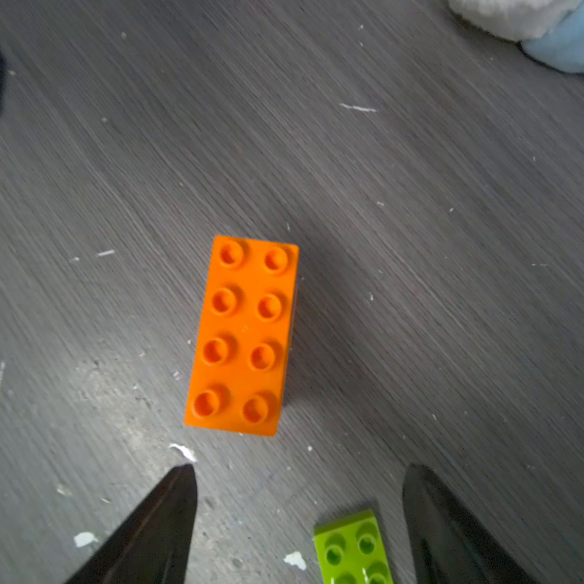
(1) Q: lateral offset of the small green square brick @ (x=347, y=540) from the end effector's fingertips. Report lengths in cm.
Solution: Right 1.7 cm
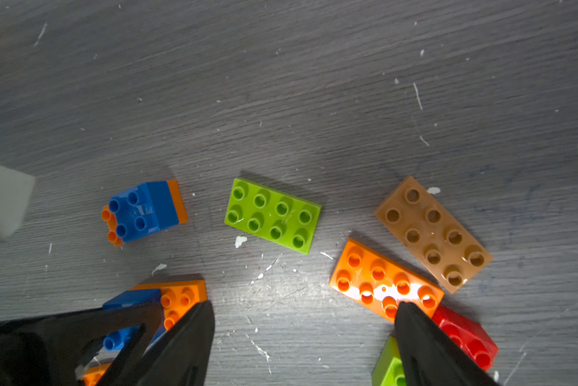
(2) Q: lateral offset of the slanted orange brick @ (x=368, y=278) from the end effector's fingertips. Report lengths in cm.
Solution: Right 3.5 cm
